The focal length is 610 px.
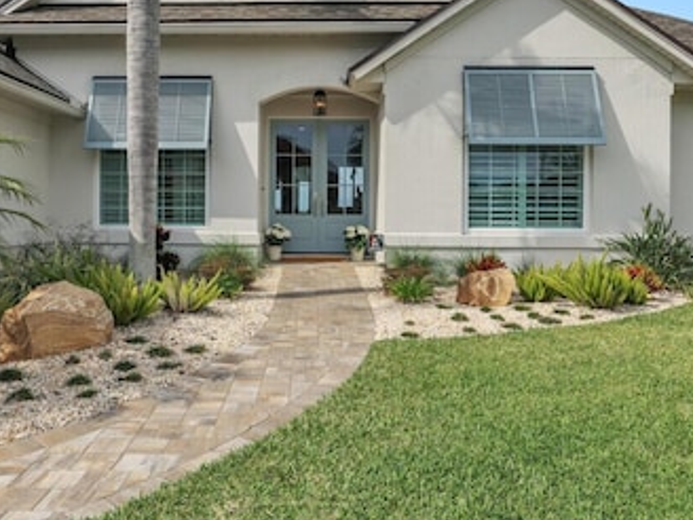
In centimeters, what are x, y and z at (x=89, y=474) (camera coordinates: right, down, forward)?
(-176, 144, 425)

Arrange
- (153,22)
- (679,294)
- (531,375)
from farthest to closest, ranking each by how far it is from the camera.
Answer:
(679,294)
(153,22)
(531,375)

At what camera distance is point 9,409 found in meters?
5.35

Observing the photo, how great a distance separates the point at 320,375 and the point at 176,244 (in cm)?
747

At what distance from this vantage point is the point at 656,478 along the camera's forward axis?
171 inches

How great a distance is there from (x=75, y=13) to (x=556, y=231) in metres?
11.2

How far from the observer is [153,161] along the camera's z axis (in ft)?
29.7

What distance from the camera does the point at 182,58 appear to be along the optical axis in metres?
12.7

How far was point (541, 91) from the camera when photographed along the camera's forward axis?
12067 millimetres

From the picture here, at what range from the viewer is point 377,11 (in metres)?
13.1

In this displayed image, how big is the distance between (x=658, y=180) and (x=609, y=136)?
4.22ft

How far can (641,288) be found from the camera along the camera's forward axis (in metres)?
10.2

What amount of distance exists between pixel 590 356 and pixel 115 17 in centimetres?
1103

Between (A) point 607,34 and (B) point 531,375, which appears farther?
(A) point 607,34

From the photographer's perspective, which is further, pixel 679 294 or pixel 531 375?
pixel 679 294

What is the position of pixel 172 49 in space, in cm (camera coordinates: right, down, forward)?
(-382, -460, 1264)

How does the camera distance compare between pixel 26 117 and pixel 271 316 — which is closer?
pixel 271 316

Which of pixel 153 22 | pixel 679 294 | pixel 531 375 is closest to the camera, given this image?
pixel 531 375

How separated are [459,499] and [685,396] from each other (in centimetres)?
319

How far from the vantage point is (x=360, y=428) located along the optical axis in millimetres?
5090

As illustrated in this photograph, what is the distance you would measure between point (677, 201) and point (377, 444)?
11218 mm

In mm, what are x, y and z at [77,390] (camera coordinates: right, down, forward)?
(-2588, 1217, 5851)

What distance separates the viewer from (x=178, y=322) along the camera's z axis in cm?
851
